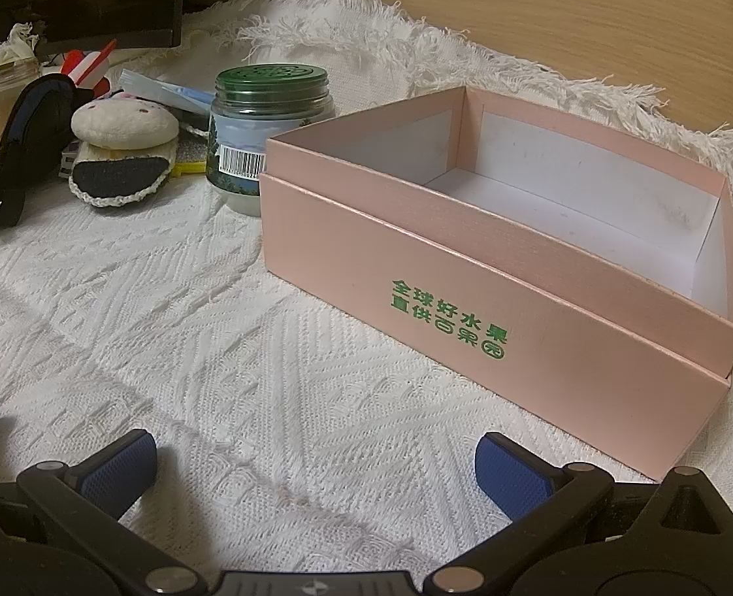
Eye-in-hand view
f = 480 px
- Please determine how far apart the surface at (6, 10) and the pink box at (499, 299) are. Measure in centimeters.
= 89.8
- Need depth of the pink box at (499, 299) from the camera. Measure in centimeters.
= 15.9
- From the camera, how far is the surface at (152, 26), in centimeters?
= 38.9
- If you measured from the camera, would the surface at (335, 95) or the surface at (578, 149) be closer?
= surface at (578, 149)
